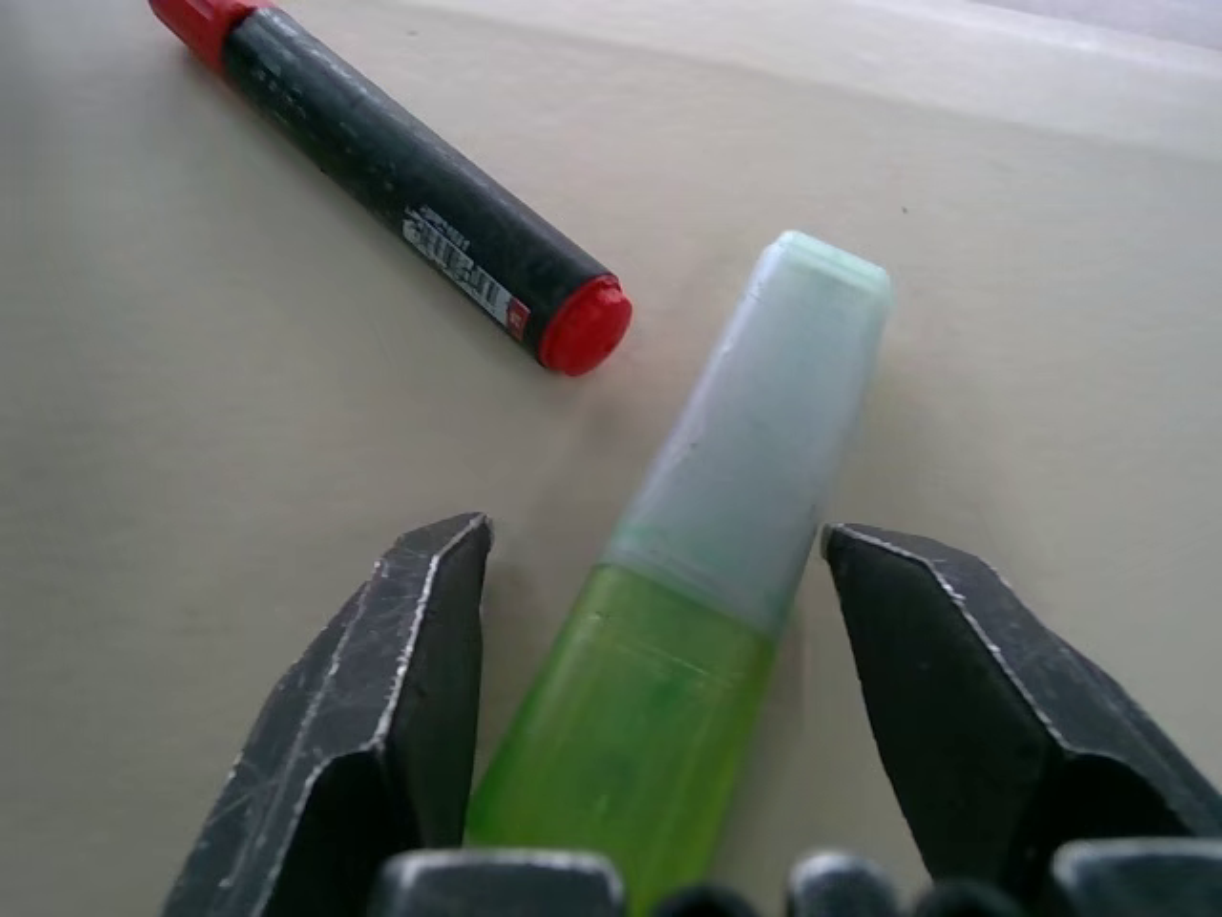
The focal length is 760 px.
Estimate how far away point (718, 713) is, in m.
0.089
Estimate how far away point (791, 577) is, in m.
0.100
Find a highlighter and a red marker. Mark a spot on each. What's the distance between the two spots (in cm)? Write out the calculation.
Highlighter: pixel (695, 629), depth ~ 9.2 cm
Red marker: pixel (400, 180), depth ~ 12.2 cm
Difference in the image plane ~ 8.0 cm
Depth difference = 12.2 - 9.2 = 3.0 cm
Straight-line distance = sqrt(difference in the image plane**2 + depth difference**2) = sqrt(8.0**2 + 3.0**2) = 8.5 cm
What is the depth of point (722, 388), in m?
0.112
